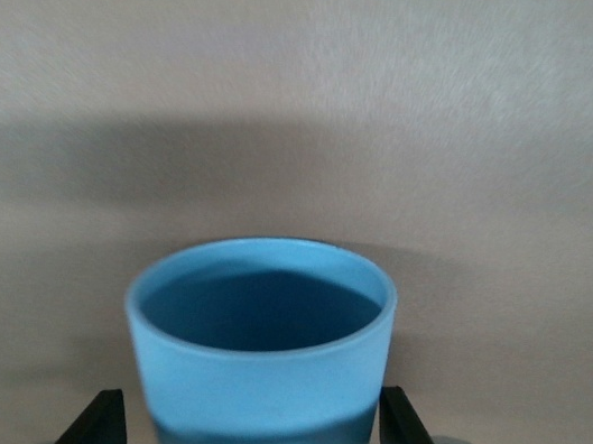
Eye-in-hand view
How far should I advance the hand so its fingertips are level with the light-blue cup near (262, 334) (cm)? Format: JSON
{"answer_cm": 1.2}
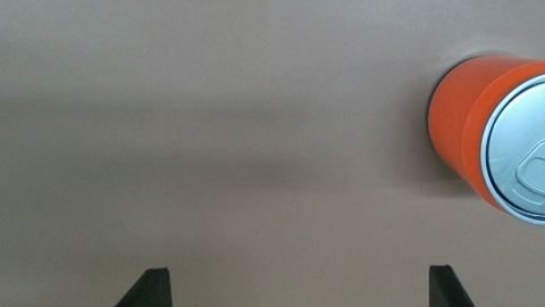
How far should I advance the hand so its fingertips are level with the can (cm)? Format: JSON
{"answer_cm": 28.2}
